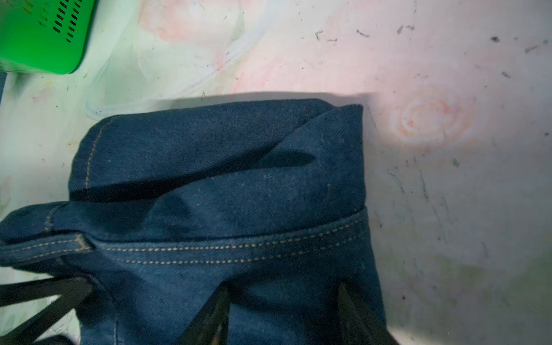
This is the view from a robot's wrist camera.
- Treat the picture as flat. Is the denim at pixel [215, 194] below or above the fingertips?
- Above.
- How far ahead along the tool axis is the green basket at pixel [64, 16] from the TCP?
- 22.7 centimeters.
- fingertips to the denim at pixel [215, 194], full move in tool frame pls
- 3.3 centimeters left, then 3.5 centimeters up, then 2.4 centimeters forward.
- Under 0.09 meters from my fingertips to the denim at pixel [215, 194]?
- Yes.
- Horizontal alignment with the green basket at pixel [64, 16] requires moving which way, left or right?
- Left.
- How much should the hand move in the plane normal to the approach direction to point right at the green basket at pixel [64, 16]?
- 26.2 centimeters left, then 14.6 centimeters up.
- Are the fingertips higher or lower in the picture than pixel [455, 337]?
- Higher.
